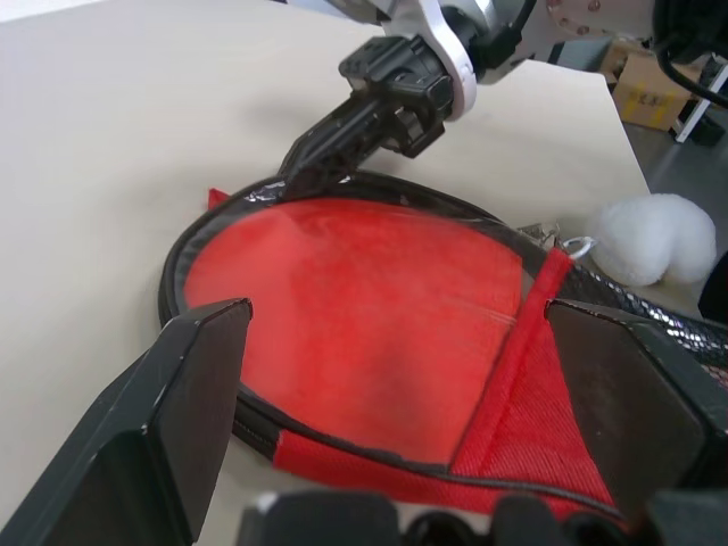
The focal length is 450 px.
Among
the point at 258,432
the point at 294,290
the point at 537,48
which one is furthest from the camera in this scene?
the point at 537,48

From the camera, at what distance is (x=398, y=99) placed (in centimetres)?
23.0

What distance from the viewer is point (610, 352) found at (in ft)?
0.26

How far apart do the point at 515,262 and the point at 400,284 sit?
0.201 feet

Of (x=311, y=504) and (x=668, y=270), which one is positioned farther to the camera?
(x=668, y=270)

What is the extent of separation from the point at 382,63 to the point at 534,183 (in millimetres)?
144

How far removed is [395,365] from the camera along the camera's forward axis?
17.7 cm

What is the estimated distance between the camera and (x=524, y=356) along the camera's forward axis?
18.4cm

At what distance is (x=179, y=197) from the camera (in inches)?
10.29

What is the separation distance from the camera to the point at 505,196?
29.6 centimetres

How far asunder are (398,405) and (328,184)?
0.13m

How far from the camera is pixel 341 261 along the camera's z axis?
21.6 cm

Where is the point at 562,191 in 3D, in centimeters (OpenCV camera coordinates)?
(13.8, -5.8, 30.7)

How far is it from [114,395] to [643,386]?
7.9cm

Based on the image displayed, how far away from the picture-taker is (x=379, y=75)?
226 millimetres

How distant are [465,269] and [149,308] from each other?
14.7 centimetres

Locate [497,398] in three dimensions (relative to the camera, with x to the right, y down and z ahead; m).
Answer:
(0.051, 0.047, 0.168)

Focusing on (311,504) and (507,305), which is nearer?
(311,504)

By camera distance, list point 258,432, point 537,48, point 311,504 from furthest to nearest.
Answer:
point 537,48 → point 258,432 → point 311,504

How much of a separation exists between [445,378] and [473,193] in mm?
157

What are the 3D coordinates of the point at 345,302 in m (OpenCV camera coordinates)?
(-0.007, 0.012, 0.197)

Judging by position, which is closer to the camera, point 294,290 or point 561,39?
point 294,290

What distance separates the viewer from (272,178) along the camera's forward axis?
244 millimetres
